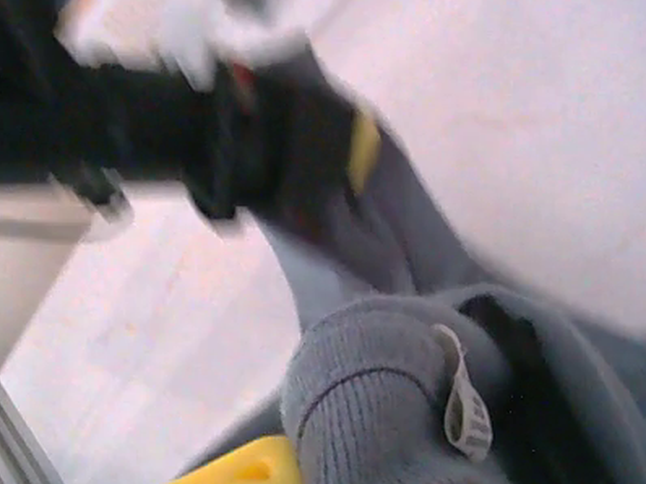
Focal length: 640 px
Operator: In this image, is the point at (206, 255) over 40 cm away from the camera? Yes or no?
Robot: Yes
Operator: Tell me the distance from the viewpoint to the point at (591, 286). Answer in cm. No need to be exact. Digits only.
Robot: 35
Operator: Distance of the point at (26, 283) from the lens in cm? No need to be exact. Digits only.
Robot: 74
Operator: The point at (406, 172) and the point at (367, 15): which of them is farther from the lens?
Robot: point at (367, 15)
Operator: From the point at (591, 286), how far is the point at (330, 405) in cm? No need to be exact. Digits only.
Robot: 30
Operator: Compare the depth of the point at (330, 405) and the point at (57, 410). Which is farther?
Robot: point at (57, 410)
